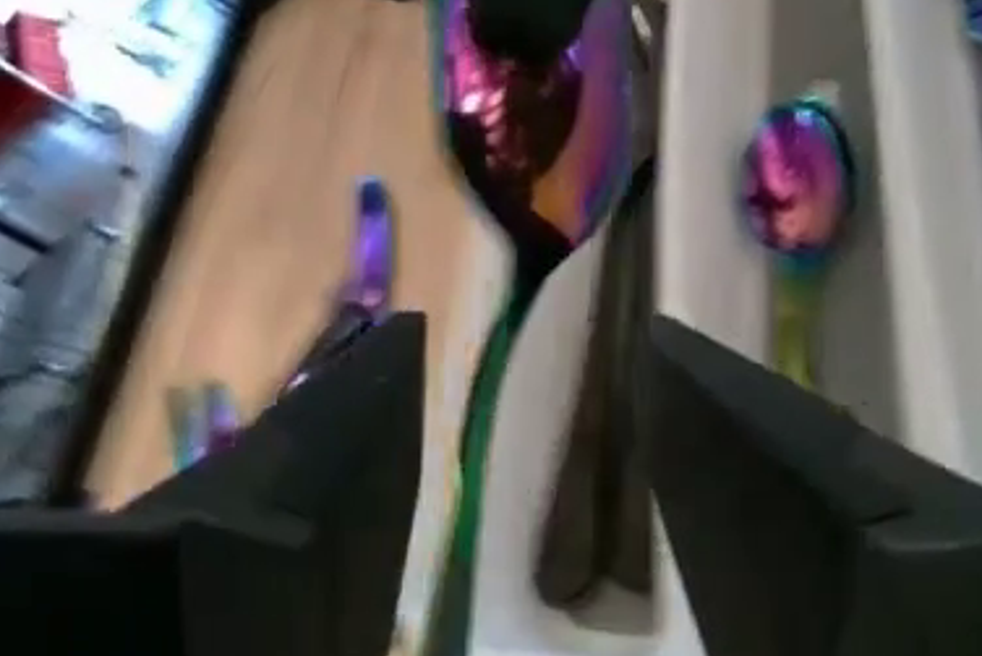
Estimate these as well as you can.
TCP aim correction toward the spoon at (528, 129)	Left: 0.1 cm, up: 3.2 cm
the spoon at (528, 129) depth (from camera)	9.6 cm
